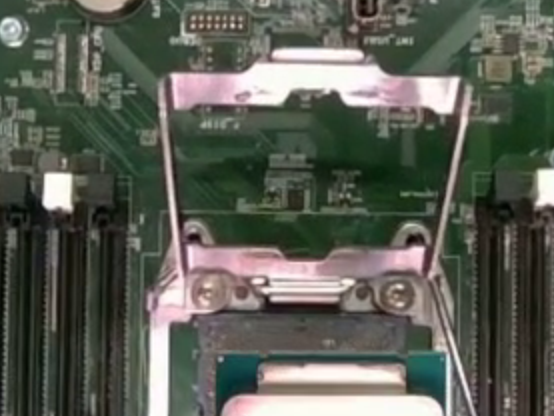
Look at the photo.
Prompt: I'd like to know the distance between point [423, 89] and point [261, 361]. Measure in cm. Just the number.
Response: 6.2

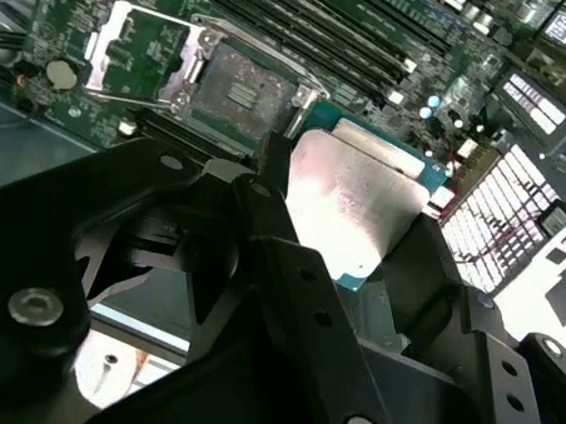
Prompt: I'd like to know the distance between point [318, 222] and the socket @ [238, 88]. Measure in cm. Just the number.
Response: 21.5

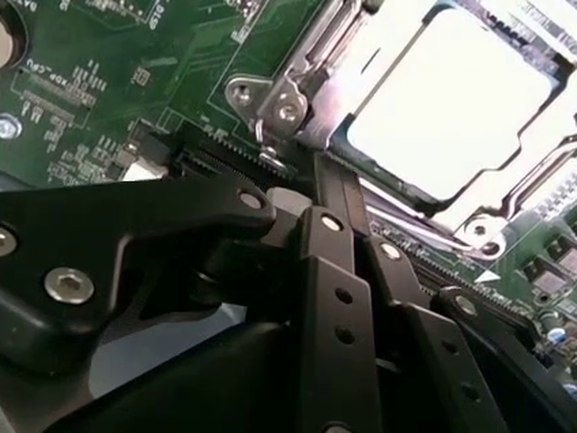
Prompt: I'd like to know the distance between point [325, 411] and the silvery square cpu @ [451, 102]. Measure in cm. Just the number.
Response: 9.9

